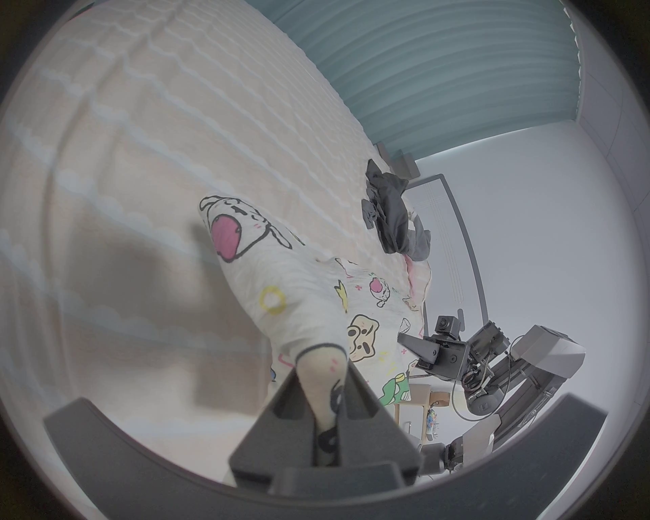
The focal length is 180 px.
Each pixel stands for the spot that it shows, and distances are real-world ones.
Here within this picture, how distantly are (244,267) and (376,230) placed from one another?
565 mm

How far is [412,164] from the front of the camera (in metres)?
1.524

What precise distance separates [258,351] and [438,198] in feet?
5.506

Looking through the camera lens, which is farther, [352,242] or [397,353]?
[352,242]

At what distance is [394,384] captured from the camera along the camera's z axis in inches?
6.36

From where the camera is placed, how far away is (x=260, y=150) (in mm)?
224

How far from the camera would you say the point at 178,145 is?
0.418 ft

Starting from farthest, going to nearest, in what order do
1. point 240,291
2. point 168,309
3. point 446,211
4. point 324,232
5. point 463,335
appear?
point 446,211
point 463,335
point 324,232
point 168,309
point 240,291

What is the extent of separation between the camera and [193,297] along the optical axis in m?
0.126

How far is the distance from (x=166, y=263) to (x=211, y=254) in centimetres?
4.3

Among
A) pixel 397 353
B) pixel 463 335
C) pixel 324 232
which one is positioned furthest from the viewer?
pixel 463 335

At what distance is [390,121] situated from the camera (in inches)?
47.41

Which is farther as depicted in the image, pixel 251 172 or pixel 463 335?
pixel 463 335

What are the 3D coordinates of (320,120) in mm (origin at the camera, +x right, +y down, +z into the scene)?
(-13, -425, 445)

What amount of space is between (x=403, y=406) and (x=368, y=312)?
1212 millimetres

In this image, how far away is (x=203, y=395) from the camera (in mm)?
105

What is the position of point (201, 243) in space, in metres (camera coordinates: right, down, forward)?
(-0.114, -0.016, 0.142)

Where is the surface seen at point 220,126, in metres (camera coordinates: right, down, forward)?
(-0.135, -0.173, 0.171)

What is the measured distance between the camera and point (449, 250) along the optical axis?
3.772ft

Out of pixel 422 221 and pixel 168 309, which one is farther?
pixel 422 221

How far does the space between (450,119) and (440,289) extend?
4.865 feet

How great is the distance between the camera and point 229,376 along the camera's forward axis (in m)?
0.129

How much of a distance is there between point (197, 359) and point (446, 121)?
2.026 meters
